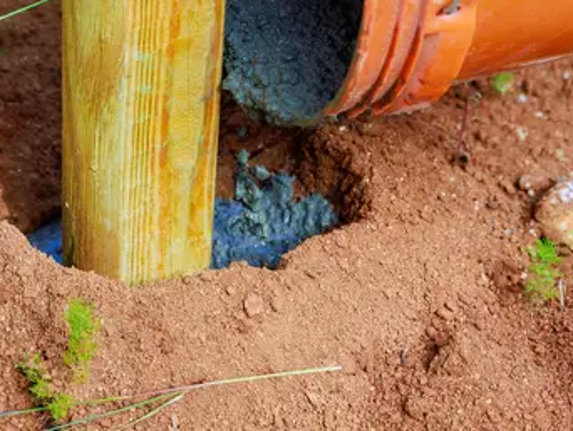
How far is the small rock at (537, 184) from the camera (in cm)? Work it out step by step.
Opposite edges: (516, 180), (553, 182)
True size: about 8.0 cm
Apparent size = sqrt((553 - 516)^2 + (182 - 180)^2) = 37 px
Focal length: about 1080 px
Distance = focal length * true size / apparent size = 1080 * 8.0 / 37 = 233.5 cm
